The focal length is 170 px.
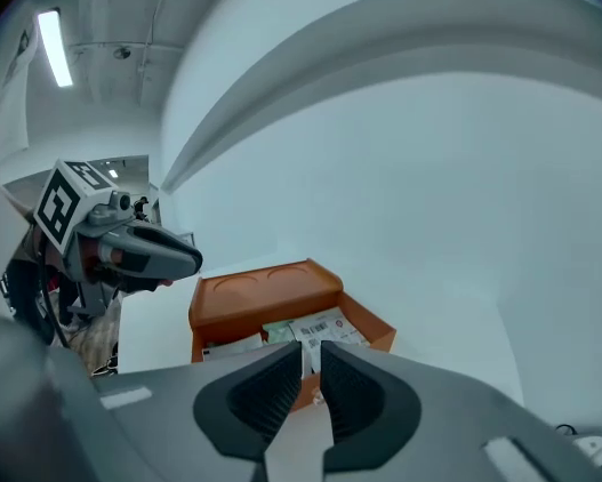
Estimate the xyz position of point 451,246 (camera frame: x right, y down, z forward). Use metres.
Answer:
(0.364, 0.005, 0.330)

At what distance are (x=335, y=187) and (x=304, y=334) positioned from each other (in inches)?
17.43

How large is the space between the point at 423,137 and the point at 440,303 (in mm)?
405

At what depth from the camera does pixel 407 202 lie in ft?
1.30

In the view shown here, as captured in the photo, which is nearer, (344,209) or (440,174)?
(440,174)

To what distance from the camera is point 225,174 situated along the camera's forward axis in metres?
1.05

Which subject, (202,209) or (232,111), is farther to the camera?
(202,209)

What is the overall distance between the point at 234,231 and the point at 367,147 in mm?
905

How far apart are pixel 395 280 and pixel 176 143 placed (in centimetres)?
193.2

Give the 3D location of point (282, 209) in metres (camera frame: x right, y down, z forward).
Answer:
(-0.077, -0.133, 0.726)

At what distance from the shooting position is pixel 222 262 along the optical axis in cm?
136.2

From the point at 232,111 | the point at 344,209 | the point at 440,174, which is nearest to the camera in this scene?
the point at 440,174

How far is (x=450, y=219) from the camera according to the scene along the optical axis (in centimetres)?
32.5

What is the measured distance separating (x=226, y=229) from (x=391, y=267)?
1068mm

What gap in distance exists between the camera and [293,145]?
0.63 metres

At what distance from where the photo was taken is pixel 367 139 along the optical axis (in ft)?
1.43

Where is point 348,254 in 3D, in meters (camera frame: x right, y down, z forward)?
(0.156, 0.042, 0.544)

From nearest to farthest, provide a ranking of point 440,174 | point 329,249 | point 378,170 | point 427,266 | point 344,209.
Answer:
point 440,174 < point 427,266 < point 378,170 < point 344,209 < point 329,249

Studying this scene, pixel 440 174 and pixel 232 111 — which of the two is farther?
pixel 232 111

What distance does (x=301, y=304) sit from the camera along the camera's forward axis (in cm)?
27.6

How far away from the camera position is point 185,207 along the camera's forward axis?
198.5 centimetres

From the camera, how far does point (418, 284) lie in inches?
15.66

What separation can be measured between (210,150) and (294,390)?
1504mm
